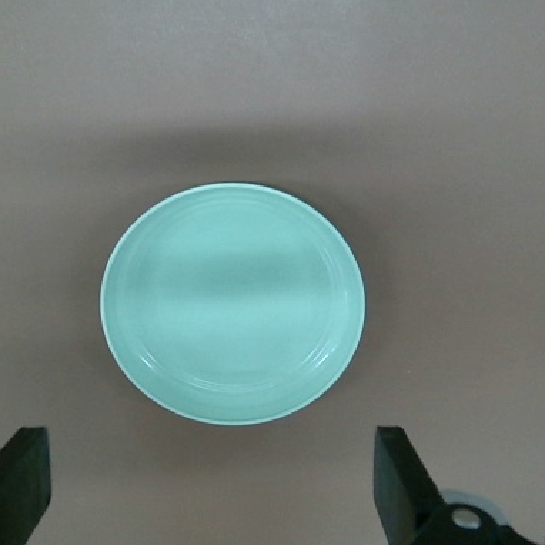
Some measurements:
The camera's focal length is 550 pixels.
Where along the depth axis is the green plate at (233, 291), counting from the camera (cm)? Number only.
43.3
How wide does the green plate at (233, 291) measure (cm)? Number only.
19.7
